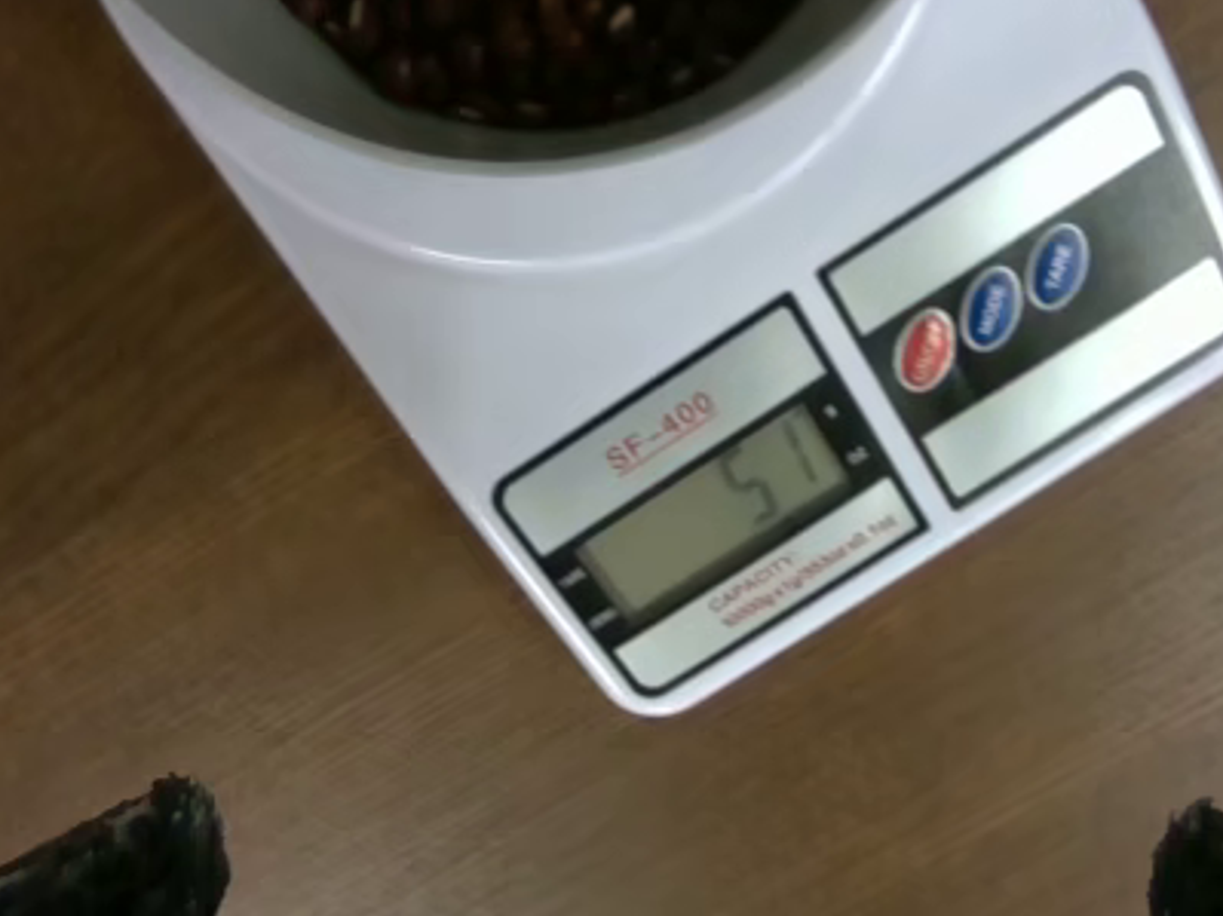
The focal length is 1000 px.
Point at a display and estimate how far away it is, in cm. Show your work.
Position in the image: (777, 470)
Edges: (602, 582), (826, 442)
Apparent span = sqrt((826 - 602)^2 + (582 - 442)^2) = 264 px
Actual span: about 5.2 cm
Depth = focal length * actual span / apparent span = 1000 * 5.2 / 264 = 19.7 cm
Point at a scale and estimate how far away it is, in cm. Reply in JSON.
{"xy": [755, 326], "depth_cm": 18.5}
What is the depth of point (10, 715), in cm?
21.8
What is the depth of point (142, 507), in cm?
21.0
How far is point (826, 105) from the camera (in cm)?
17.0
